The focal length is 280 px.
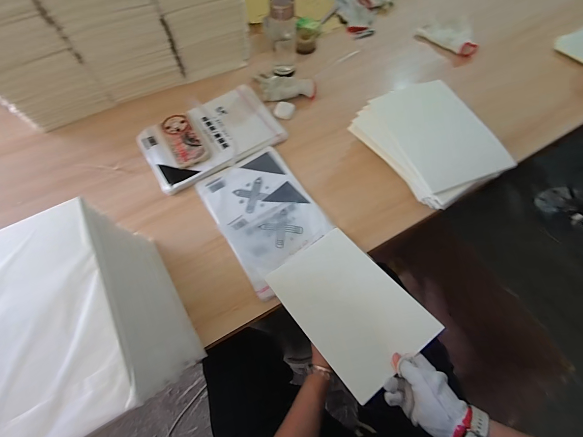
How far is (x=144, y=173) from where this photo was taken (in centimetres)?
68.1

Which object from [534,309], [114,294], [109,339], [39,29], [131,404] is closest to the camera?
[131,404]

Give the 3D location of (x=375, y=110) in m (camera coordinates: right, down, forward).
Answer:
(0.184, -0.237, 0.620)

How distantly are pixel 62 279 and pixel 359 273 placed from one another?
0.44 meters

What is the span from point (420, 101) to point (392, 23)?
0.47 meters

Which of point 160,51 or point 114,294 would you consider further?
point 160,51

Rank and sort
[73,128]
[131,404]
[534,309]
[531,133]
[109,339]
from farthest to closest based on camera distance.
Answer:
[534,309] → [73,128] → [531,133] → [109,339] → [131,404]

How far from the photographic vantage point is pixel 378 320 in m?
0.48

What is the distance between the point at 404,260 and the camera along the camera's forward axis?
1.24 meters

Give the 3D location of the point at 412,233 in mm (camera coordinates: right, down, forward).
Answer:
(491, 63, 1149)

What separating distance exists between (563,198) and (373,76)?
1382mm

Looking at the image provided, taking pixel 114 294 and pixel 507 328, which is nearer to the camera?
pixel 114 294

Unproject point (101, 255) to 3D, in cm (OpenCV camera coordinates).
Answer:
(-22.0, 4.3, 32.6)

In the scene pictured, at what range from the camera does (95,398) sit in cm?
25.2

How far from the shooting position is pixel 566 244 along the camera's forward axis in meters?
1.46

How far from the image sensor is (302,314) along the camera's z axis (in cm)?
49.2

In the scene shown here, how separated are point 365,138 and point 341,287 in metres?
0.32

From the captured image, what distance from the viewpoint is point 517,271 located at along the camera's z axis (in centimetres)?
164.6

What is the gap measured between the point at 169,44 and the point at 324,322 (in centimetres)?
75.3

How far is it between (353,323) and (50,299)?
417 mm

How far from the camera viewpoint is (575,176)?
151.0 centimetres

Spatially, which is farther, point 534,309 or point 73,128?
point 534,309

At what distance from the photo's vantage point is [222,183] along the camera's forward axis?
0.67 meters
